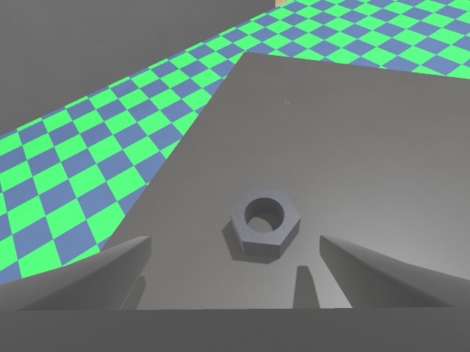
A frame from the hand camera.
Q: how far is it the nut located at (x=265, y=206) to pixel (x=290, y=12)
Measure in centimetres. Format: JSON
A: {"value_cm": 30.8}
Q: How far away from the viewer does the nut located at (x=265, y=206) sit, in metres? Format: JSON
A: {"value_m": 0.194}
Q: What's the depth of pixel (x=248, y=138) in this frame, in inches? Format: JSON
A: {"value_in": 9.8}
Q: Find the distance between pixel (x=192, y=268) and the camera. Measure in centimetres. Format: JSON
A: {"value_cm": 18.4}
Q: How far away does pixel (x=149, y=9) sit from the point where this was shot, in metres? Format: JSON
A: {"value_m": 0.545}
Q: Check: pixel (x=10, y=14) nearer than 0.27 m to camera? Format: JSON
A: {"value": false}
